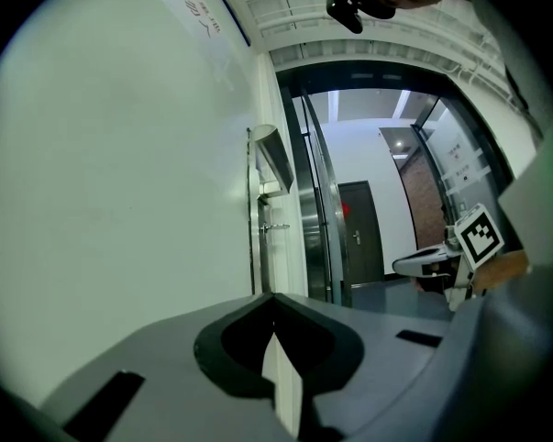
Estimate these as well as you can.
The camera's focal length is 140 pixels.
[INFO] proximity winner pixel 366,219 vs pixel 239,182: pixel 239,182
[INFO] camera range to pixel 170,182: 8.7 cm
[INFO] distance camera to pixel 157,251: 7.2 cm
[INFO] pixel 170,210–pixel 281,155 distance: 12.4 cm
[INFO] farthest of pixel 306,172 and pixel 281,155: pixel 306,172
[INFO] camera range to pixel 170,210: 8.6 cm
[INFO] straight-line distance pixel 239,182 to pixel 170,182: 11.2 cm
